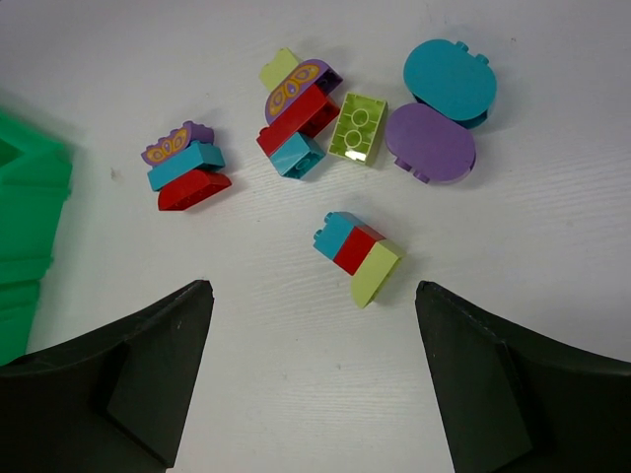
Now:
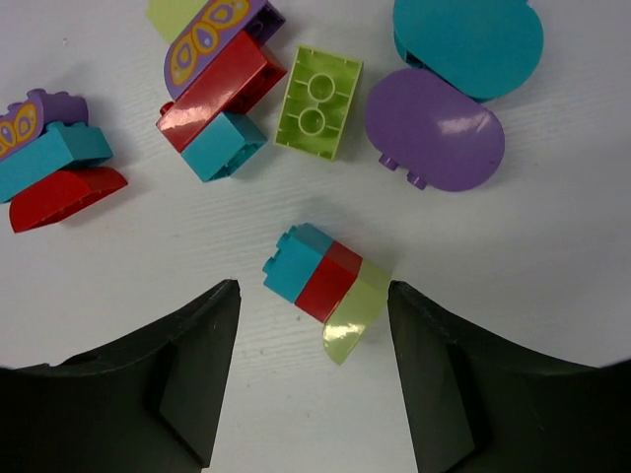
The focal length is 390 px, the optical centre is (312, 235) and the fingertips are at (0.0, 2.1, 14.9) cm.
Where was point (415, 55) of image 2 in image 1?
[417, 95]
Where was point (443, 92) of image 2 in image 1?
[434, 117]
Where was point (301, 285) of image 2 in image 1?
[338, 247]
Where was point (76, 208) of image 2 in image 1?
[198, 198]
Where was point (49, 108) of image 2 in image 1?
[194, 132]
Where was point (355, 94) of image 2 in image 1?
[381, 121]
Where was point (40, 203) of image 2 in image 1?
[178, 190]
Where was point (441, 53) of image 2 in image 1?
[432, 94]
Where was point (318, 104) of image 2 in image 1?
[358, 128]
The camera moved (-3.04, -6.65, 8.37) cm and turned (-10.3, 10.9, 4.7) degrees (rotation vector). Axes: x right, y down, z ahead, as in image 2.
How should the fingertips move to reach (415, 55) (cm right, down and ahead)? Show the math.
Same point in image 1: (417, 95)
Lens distortion: small
Corrected for the turn = (417, 95) rotated by (10.3, -10.9, -4.7) degrees = (331, 10)
Disparity in x = 331 - 415 = -84 px
Pixels from centre = 331 - 312 = 19 px
Depth = (focal length × move right - pixels from centre × move ahead) / disparity = (390 × (-3.04) - 19 × 8.37) / (-84) = (-1185.6 - 159.03) / (-84) = -1344.63 / (-84) = 16.0 cm
Right of the camera = (x - centre x) × depth / focal length = (415 - 312) × 16.0 / 390 = 4.2 cm
Down from the camera = (y - centre y) × depth / focal length = (55 - 235) × 16.0 / 390 = -7.4 cm
Offset = (right, down, depth) - fingertips = (4.2, -7.4, 16.0) - (0.0, 2.1, 14.9) = (4.2, -9.5, 1.1) cm
Is that point where the fingertips would close? no
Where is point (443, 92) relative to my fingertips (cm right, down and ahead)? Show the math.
Same point in image 1: (434, 117)
Lens distortion: small
Corrected for the turn = (434, 117) rotated by (10.3, -10.9, -4.7) degrees = (349, 34)
Disparity in x = 349 - 443 = -94 px
Pixels from centre = 349 - 312 = 37 px
Depth = (focal length × move right - pixels from centre × move ahead) / disparity = (390 × (-3.04) - 37 × 8.37) / (-94) = (-1185.6 - 309.69) / (-94) = -1495.29 / (-94) = 15.9 cm
Right of the camera = (x - centre x) × depth / focal length = (443 - 312) × 15.9 / 390 = 5.3 cm
Down from the camera = (y - centre y) × depth / focal length = (92 - 235) × 15.9 / 390 = -5.8 cm
Offset = (right, down, depth) - fingertips = (5.3, -5.8, 15.9) - (0.0, 2.1, 14.9) = (5.3, -7.9, 1.0) cm
Is that point where the fingertips would close? no
